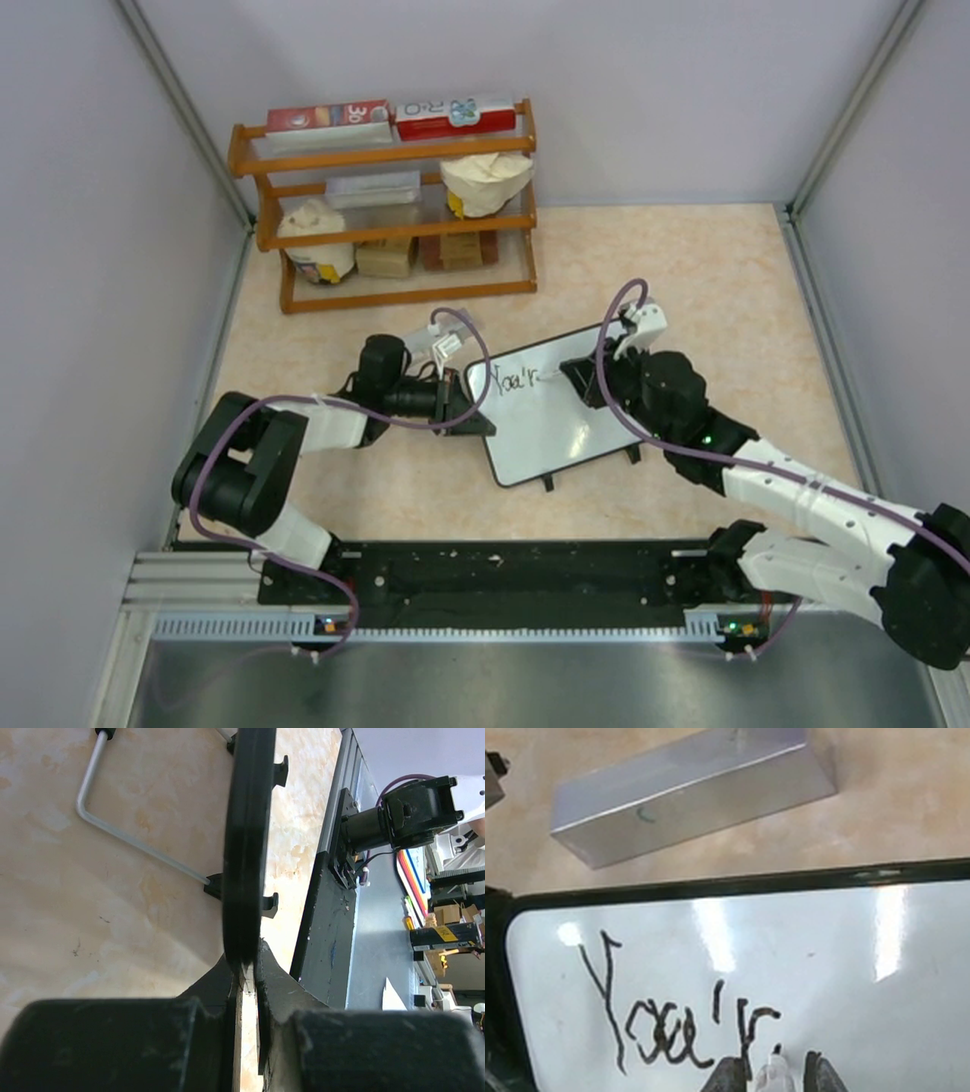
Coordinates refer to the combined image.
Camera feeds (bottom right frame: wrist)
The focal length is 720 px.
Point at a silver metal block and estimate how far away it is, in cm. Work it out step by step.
Position in the image: (694, 780)
Edges: (551, 833), (822, 742)
Size in pixels = √((822 - 551)² + (833 - 742)²) = 286 px
True size ≈ 16.9 cm
Distance from the camera = focal length × true size / size in pixels = 720 × 16.9 / 286 = 42.5 cm
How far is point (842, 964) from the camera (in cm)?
20.3
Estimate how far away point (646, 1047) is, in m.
0.24
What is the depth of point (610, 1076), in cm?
25.2
